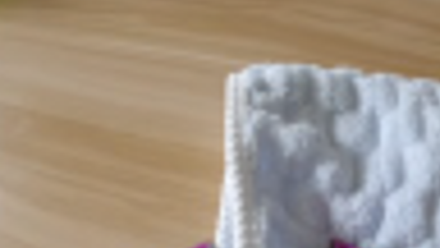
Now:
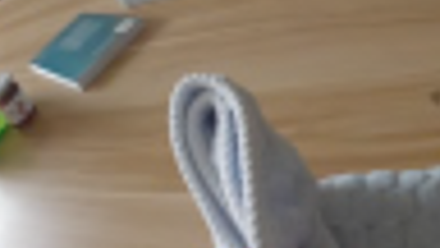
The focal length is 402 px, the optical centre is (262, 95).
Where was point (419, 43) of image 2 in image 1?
out of view
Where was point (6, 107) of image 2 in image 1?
out of view
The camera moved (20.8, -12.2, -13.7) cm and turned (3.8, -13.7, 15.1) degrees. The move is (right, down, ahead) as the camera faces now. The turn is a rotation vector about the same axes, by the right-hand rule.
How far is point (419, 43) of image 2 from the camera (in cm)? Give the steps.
Same point in image 1: out of view, so can't triangulate
Estimated depth ≈ 45.5 cm
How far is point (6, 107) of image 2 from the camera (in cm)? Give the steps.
Same point in image 1: out of view, so can't triangulate
Estimated depth ≈ 56.9 cm
